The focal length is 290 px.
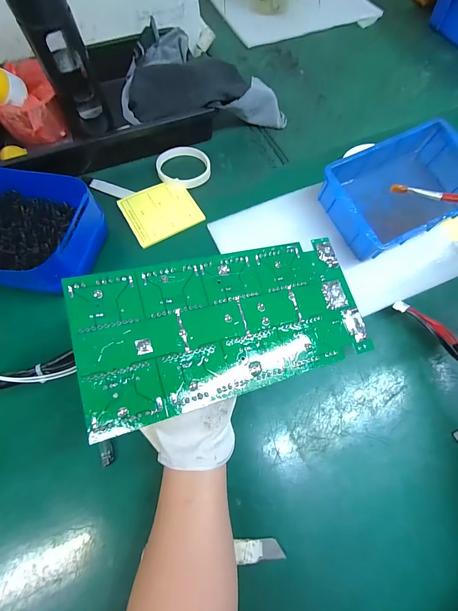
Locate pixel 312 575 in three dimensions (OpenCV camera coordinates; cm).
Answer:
(8.0, 26.1, 28.5)

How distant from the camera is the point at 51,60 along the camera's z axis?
41.7 centimetres

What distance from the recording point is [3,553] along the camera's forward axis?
29.9 centimetres

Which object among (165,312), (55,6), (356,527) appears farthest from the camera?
(55,6)

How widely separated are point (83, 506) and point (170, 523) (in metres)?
0.112

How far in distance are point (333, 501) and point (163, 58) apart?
2.463ft

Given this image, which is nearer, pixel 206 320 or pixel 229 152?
pixel 206 320

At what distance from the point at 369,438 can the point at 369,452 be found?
0.046 ft

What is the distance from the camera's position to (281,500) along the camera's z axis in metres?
0.313

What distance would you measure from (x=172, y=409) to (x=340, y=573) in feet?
0.771

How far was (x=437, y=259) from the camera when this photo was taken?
0.415 m

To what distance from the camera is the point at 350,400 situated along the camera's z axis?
353mm

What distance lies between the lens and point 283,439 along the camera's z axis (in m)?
0.337

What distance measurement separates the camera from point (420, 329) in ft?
1.248

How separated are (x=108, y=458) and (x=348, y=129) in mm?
648

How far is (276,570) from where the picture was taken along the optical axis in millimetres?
287

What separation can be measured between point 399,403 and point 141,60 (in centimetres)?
70.6

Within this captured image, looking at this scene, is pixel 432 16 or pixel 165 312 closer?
pixel 165 312

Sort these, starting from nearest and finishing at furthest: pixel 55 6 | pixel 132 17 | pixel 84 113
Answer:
pixel 55 6 < pixel 84 113 < pixel 132 17

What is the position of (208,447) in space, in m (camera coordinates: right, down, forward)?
(-0.019, 0.133, 0.277)

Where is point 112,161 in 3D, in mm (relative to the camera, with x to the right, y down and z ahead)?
(-202, -248, 507)

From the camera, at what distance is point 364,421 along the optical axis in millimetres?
344
